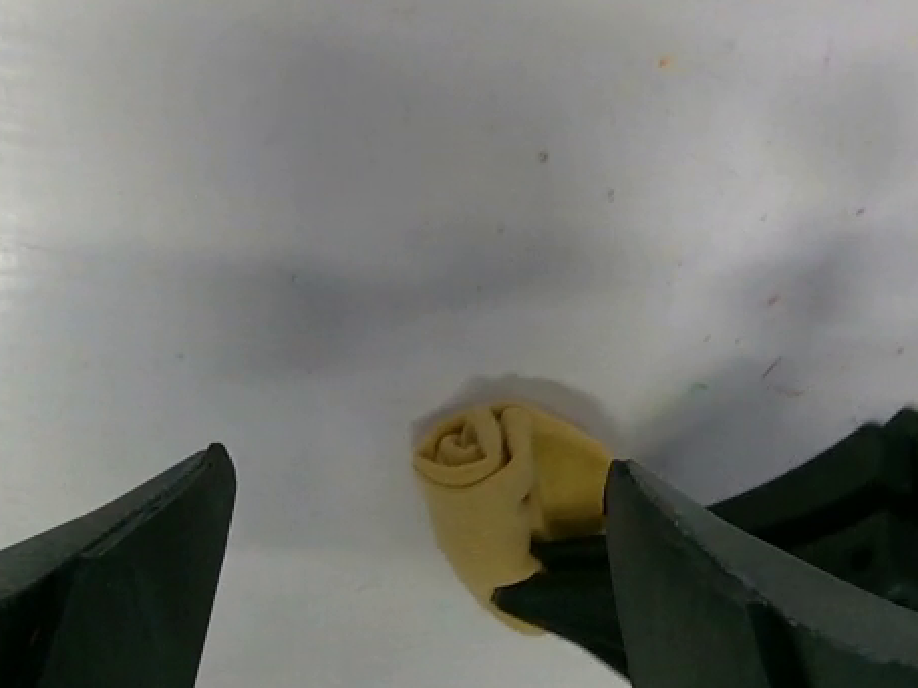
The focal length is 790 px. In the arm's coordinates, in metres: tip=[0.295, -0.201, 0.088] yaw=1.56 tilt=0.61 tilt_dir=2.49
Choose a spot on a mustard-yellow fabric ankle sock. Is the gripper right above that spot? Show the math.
Mustard-yellow fabric ankle sock: pixel (514, 475)
Where the gripper would land: (320, 339)
Offset right in the image: about 0.051 m
Offset up in the image: about -0.042 m
Image right, in the arm's axes = (cos(yaw), sin(yaw)) = (cos(1.56), sin(1.56)) = (0.011, 1.000)
Image up, in the arm's axes = (-sin(yaw), cos(yaw)) = (-1.000, 0.011)
Move = offset right * image right + offset up * image up = 0.051 * (0.011, 1.000) + (-0.042) * (-1.000, 0.011) = (0.043, 0.051) m
New position = tip + move = (0.295, -0.201) + (0.043, 0.051) = (0.338, -0.150) m
Distance to move = sqrt(0.043^2 + 0.051^2) = 0.067 m
Lined up (within 0.02 m)? 0.067 >= 0.02, so no
